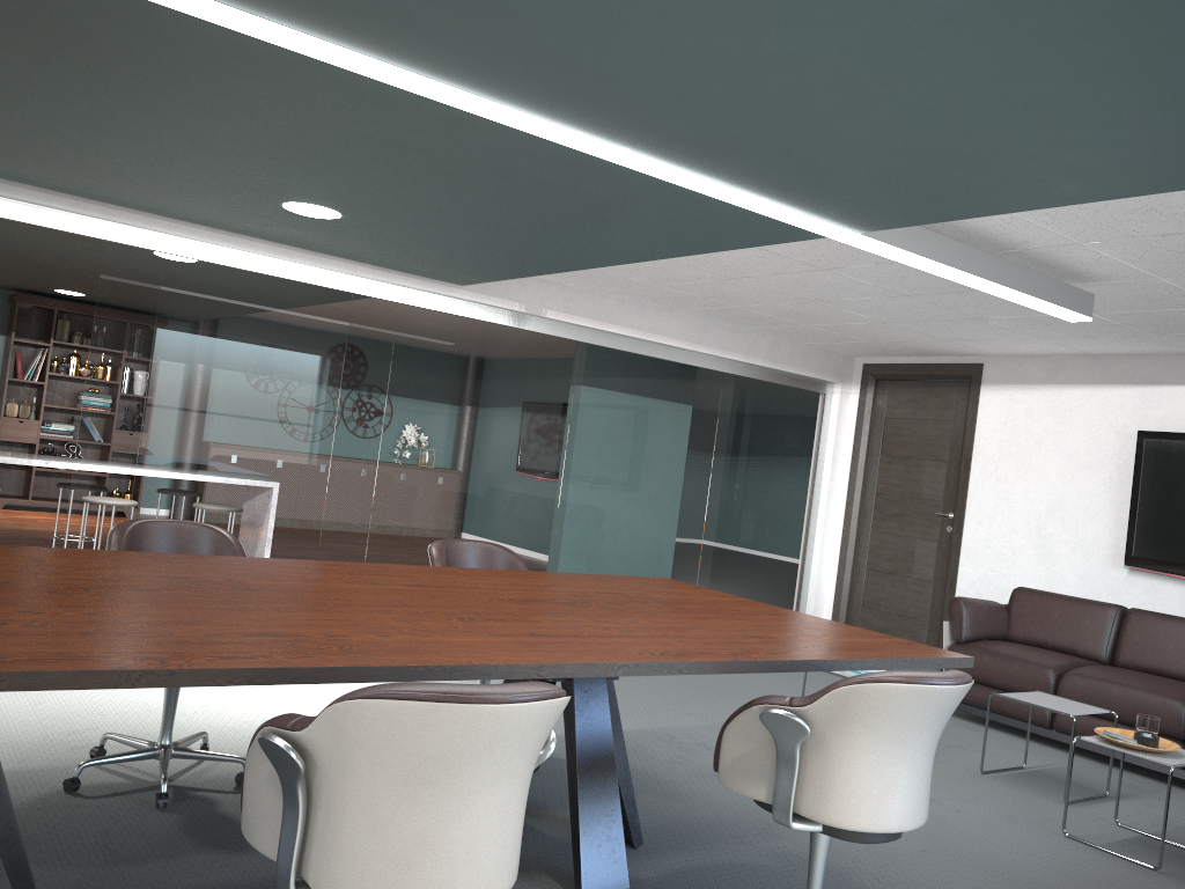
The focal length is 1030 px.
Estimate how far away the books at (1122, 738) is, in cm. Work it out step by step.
Endpoints: (1101, 731), (1141, 746)
Real size ≈ 15.3 cm
Apparent size = √((1141 − 1101)² + (746 − 731)²) = 43 px
Depth = focal length × real size / apparent size = 1030 × 15.3 / 43 = 366.5 cm
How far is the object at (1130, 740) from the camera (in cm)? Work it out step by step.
Endpoints: (1094, 729), (1178, 750)
Real size ≈ 31.2 cm
Apparent size = √((1178 − 1094)² + (750 − 729)²) = 87 px
Depth = focal length × real size / apparent size = 1030 × 31.2 / 87 = 369.4 cm
